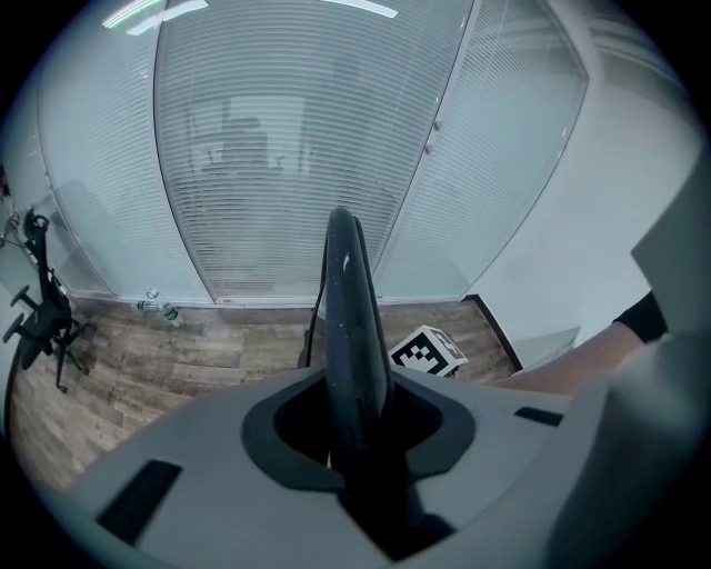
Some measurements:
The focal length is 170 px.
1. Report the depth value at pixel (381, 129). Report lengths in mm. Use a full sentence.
The estimated depth of pixel (381, 129) from the camera is 526 mm.
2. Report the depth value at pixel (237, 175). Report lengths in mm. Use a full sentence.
The estimated depth of pixel (237, 175) from the camera is 539 mm.
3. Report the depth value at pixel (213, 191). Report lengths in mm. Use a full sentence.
The estimated depth of pixel (213, 191) from the camera is 552 mm.
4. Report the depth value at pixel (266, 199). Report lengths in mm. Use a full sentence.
The estimated depth of pixel (266, 199) from the camera is 654 mm.
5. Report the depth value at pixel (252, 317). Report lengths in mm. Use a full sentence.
The estimated depth of pixel (252, 317) from the camera is 1096 mm.
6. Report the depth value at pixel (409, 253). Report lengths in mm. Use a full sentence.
The estimated depth of pixel (409, 253) from the camera is 1075 mm.
